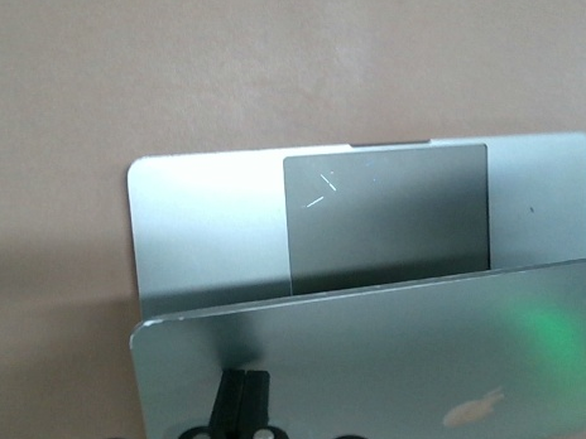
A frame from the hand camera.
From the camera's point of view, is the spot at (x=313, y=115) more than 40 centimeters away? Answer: No
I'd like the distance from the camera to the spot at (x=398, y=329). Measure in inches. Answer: Around 7.5 inches
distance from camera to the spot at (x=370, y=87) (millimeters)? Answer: Around 292 millimeters
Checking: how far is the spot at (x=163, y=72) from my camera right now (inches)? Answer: Around 10.1 inches
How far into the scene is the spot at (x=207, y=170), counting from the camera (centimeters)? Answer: Around 26.3 centimeters
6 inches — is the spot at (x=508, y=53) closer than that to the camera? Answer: No
